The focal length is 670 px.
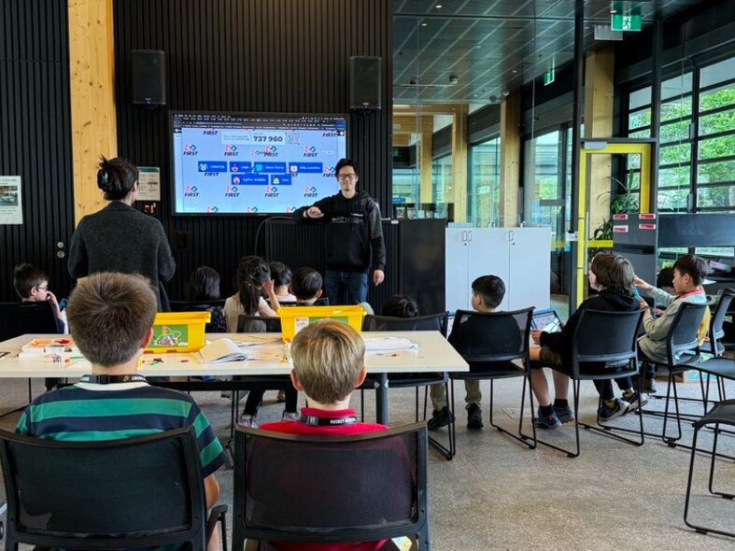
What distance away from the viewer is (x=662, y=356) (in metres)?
4.09

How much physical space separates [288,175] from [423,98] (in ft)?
8.82

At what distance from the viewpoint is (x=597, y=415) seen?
4.50m

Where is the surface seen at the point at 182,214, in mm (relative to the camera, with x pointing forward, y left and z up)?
(6199, 1721, 569)

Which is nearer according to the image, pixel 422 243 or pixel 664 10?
pixel 422 243

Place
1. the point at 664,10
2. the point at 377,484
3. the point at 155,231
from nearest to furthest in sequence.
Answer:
the point at 377,484, the point at 155,231, the point at 664,10

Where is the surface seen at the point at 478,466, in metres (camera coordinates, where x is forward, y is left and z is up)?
(3.52, -0.59, -1.01)

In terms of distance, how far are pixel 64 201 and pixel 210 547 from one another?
511 centimetres

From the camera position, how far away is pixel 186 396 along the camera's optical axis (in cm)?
166

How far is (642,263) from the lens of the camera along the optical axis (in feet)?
22.3

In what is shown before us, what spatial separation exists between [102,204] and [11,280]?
3.57 ft

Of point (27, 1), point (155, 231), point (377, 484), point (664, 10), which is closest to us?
point (377, 484)

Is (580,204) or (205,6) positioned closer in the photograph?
(205,6)

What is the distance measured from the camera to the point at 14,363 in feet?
8.74

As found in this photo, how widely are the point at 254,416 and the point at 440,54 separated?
19.2 ft

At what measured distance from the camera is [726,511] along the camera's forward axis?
9.68 ft

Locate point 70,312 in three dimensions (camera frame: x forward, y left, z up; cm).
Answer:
(169, 76, -9)

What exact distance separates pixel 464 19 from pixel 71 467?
7.40 meters

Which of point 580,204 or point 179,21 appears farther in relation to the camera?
point 580,204

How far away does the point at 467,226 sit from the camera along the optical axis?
7.77 m

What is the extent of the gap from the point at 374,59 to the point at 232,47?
4.39 ft

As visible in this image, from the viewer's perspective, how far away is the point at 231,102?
628 cm

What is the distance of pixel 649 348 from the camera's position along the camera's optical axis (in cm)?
415
